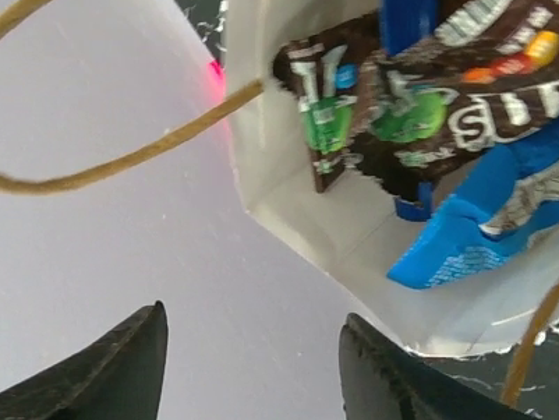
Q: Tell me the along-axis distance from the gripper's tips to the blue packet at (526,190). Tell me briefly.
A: 3.5 cm in the pointing direction.
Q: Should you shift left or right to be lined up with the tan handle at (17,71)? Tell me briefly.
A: Looks like left.
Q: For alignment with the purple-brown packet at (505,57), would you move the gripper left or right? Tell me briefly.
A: Should be right.
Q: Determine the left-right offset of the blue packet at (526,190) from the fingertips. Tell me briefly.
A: Close to 7.9 cm right.
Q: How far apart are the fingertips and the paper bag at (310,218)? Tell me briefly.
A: Close to 6.6 cm.
